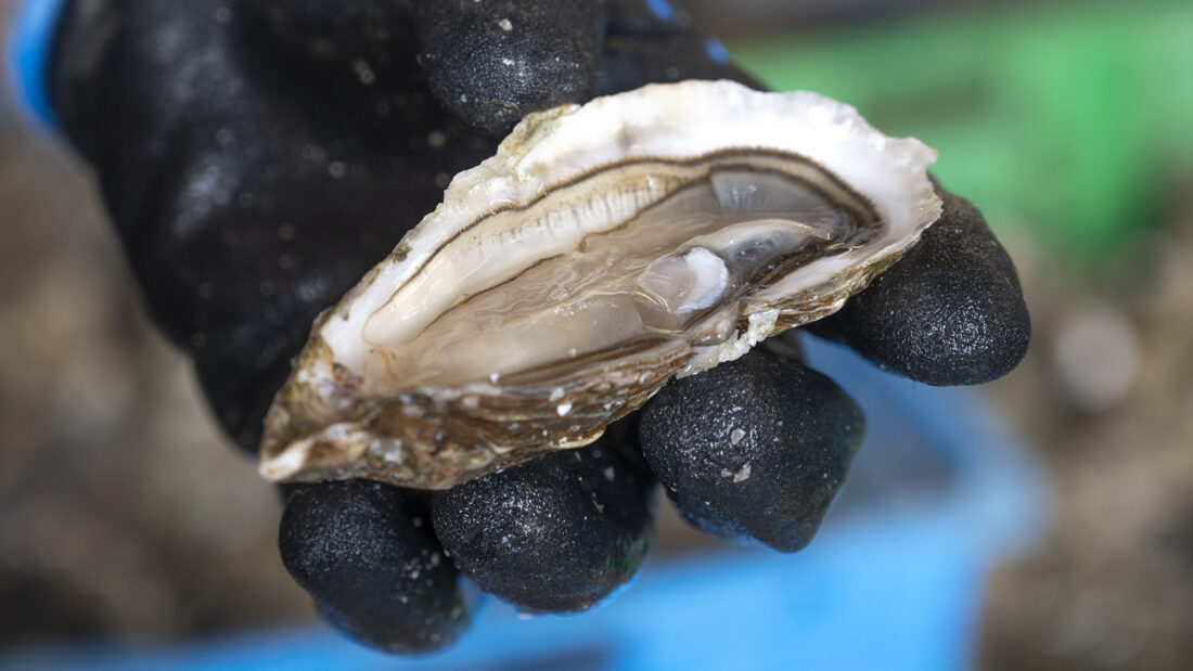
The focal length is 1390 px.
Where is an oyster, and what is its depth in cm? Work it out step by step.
Pixel: (594, 276)
Edge pixels: (265, 439), (909, 139)
Size in pixels = sqrt((909 - 265)**2 + (439 - 139)**2) = 710 px
True size ~ 9.0 cm
Distance from the camera = focal length * true size / size in pixels = 1390 * 9.0 / 710 = 17.6 cm
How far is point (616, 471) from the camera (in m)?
0.176
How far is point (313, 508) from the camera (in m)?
0.172
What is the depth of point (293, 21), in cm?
21.8
